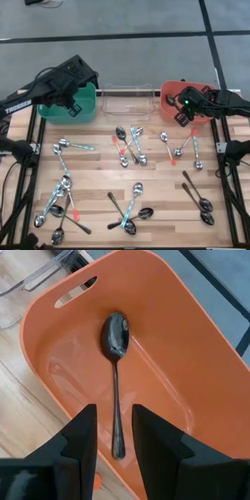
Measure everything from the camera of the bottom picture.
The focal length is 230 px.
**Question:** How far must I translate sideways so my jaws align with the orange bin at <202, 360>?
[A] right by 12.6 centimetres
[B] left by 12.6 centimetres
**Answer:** [A]

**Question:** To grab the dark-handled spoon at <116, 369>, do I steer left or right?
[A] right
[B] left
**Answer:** [A]

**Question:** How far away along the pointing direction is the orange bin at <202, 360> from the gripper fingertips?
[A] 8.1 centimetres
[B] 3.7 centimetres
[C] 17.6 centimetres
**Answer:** [C]

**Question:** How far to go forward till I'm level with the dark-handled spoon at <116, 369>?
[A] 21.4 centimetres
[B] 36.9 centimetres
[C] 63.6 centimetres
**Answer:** [A]

